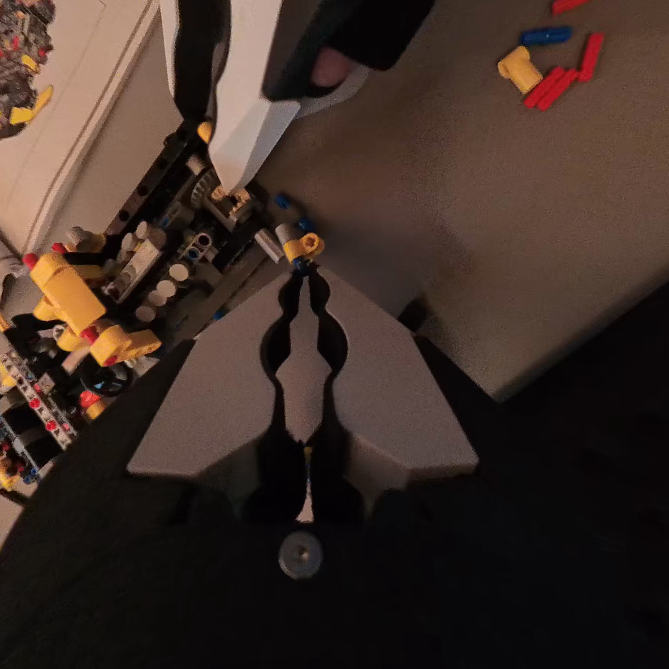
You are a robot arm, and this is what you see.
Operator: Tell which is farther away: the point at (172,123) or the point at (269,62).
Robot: The point at (172,123).
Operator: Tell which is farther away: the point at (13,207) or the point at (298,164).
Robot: The point at (13,207).
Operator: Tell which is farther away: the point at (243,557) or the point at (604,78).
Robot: The point at (604,78).
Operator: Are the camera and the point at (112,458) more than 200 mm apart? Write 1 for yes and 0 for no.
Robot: 0
